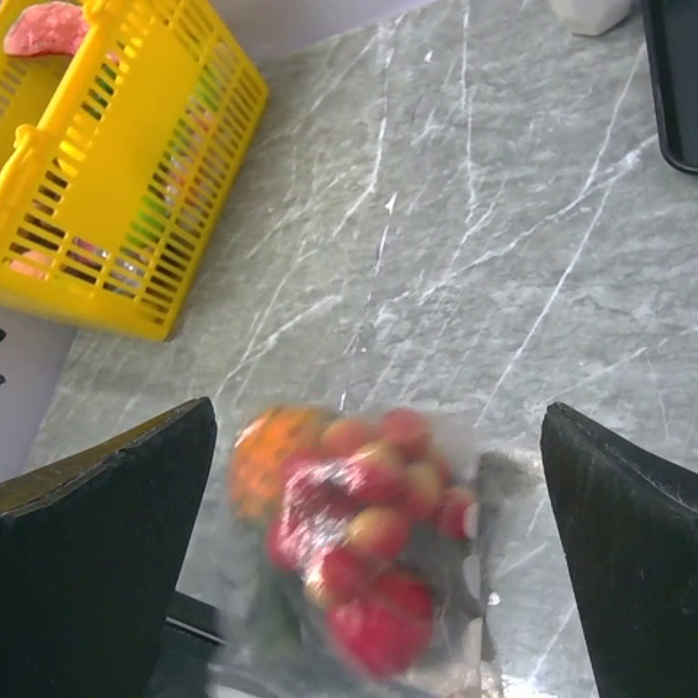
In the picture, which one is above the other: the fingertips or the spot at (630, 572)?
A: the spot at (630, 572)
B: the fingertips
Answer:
B
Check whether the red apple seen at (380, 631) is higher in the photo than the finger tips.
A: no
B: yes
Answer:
A
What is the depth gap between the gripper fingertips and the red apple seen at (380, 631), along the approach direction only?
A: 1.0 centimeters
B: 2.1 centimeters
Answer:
A
